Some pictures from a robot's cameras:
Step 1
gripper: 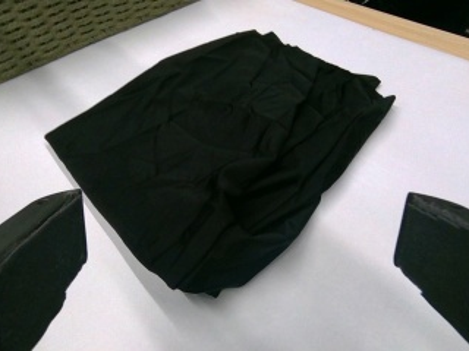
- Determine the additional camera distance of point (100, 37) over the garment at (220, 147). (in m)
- 0.144 metres.
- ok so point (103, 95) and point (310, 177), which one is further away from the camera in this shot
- Point (103, 95).
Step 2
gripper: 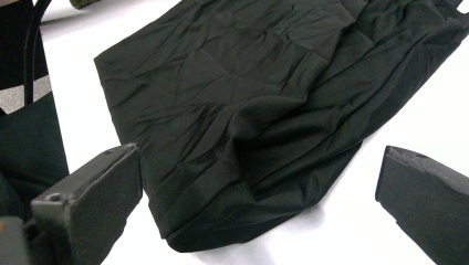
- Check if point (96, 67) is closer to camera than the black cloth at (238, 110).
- No.
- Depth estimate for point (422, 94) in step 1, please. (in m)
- 0.323 metres.
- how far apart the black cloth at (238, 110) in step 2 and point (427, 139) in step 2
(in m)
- 0.113 metres.
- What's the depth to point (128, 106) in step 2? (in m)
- 0.174 metres.
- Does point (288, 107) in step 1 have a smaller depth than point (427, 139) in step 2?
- No.
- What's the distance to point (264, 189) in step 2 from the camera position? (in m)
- 0.129 metres.
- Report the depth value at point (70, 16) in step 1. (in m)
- 0.351 metres.
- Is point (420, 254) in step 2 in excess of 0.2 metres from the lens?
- No.
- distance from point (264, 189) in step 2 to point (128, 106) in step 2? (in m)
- 0.115 metres.
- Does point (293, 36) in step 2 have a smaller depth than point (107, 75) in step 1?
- Yes.
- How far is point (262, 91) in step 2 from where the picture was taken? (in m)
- 0.155 metres.
